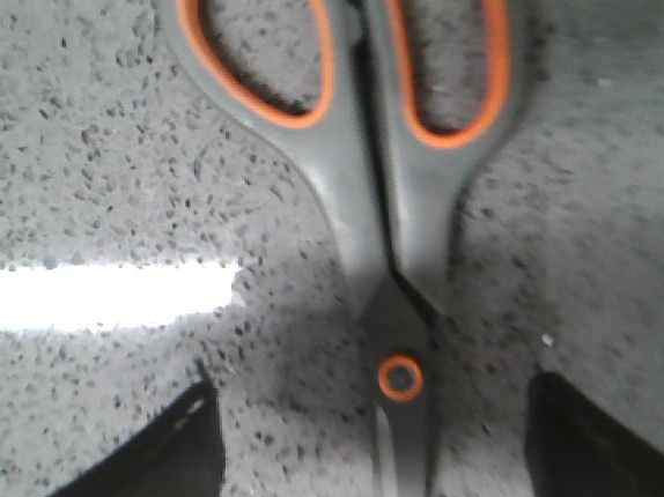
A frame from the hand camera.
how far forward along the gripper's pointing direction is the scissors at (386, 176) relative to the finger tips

3.1 centimeters

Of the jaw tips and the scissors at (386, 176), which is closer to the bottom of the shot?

the jaw tips

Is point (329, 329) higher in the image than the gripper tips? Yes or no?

yes

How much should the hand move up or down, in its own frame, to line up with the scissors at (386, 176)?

up 4.4 centimeters

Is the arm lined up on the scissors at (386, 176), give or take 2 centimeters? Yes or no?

no

